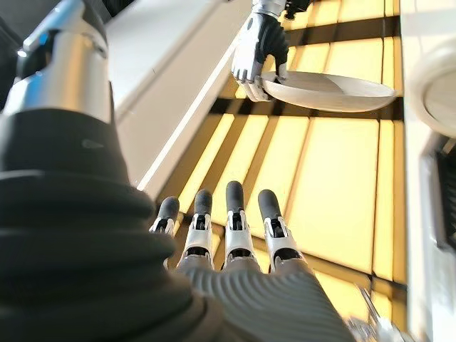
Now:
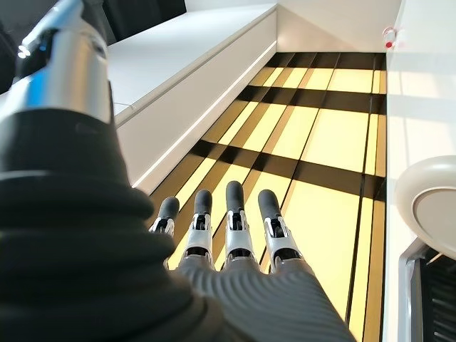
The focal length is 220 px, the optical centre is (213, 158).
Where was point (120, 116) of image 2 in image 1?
[143, 81]
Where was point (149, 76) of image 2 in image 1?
[158, 41]
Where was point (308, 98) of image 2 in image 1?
[319, 35]
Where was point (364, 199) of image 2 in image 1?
[382, 122]
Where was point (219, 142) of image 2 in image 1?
[236, 96]
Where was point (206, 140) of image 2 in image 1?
[223, 97]
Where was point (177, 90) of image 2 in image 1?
[187, 50]
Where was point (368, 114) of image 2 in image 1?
[382, 38]
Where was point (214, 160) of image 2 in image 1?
[232, 115]
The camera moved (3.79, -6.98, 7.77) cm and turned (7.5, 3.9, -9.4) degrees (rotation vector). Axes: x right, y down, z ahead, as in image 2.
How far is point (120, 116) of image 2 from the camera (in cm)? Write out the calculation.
In image 1: (143, 81)
Lens distortion: small
With the camera's turn undone = (143, 81) rotated by (-7.5, -3.9, 9.4) degrees = (140, 99)
Disparity in x = 140 - 120 = 20 px
Pixels from centre = 140 - 213 = -73 px
Depth = (focal length * move right - pixels from centre * move ahead) / disparity = (220 * 3.79 - (-73) * 7.77) / 20 = (833.8 - (-567.21)) / 20 = 1401.01 / 20 = 70.1 cm
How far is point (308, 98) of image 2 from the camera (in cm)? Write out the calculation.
In image 1: (319, 35)
Lens distortion: small
With the camera's turn undone = (319, 35) rotated by (-7.5, -3.9, 9.4) degrees = (311, 89)
Disparity in y = 89 - 98 = -9 px, too small to triangulate
Depth by eye: about 127.3 cm
